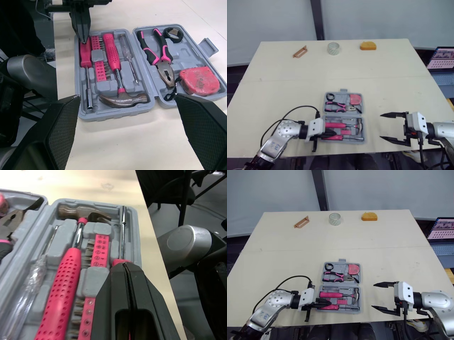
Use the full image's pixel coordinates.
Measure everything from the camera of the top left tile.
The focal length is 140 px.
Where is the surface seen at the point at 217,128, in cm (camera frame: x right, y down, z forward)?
(4.5, 1.9, 6.0)

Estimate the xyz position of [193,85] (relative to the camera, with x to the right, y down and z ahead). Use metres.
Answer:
(0.130, 0.000, 0.228)

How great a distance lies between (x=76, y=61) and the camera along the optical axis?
261 millimetres

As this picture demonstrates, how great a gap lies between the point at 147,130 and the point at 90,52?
0.583 ft

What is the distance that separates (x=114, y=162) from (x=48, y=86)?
0.942 ft

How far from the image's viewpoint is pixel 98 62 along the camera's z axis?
0.26 metres

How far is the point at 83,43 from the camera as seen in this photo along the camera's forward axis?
0.806ft

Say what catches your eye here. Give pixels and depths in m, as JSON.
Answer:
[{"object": "hammer", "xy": [117, 76], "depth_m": 0.246}, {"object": "pink-handled driver", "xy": [85, 57], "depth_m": 0.264}]

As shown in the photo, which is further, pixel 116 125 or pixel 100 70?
pixel 100 70

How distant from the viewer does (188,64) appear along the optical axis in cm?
26.2

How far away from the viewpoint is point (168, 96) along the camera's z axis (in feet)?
0.75

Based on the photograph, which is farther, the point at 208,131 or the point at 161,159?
the point at 161,159

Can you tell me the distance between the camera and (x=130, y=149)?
0.19 metres

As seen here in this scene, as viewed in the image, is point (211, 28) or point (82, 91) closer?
point (82, 91)

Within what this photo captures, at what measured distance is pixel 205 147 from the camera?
6.9 cm

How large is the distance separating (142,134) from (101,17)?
31.6 cm

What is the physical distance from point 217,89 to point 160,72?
91 millimetres

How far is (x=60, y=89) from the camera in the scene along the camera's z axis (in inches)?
9.66
